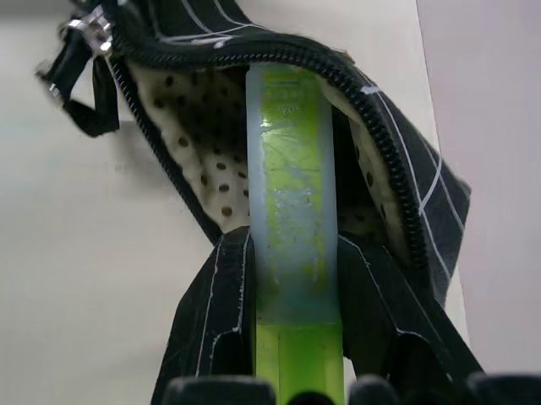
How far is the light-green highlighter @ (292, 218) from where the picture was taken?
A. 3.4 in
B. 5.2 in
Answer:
A. 3.4 in
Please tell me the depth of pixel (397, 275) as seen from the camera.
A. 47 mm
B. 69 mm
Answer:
B. 69 mm
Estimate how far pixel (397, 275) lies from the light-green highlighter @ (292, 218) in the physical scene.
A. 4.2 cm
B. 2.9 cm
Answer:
B. 2.9 cm
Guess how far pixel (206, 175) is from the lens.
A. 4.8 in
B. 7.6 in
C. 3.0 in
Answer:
A. 4.8 in
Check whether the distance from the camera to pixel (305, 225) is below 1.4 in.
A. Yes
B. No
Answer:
B. No
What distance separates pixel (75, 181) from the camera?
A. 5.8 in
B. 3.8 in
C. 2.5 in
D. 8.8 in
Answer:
A. 5.8 in
